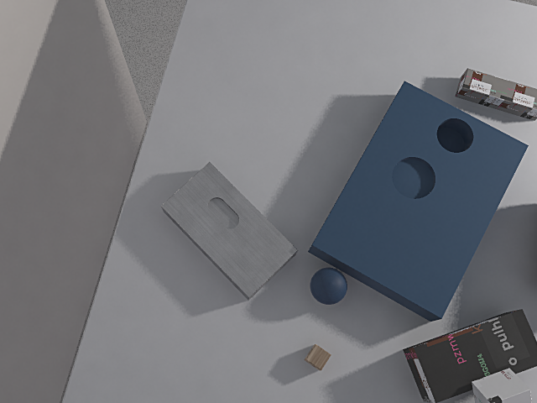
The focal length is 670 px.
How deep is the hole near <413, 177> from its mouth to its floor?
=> 0.008 m
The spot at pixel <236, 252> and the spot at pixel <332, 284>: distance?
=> 0.107 m
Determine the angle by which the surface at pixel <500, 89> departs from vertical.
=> 90°
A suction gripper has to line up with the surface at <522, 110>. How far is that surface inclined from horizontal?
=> 89°
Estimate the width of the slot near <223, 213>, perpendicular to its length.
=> 0.020 m
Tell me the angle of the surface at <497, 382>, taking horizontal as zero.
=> 54°
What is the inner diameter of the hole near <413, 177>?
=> 0.047 m
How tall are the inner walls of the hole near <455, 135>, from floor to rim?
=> 0.030 m
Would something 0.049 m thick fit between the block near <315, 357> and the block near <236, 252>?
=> yep
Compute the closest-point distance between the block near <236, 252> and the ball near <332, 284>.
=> 0.030 m
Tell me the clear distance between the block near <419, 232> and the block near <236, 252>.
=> 0.014 m
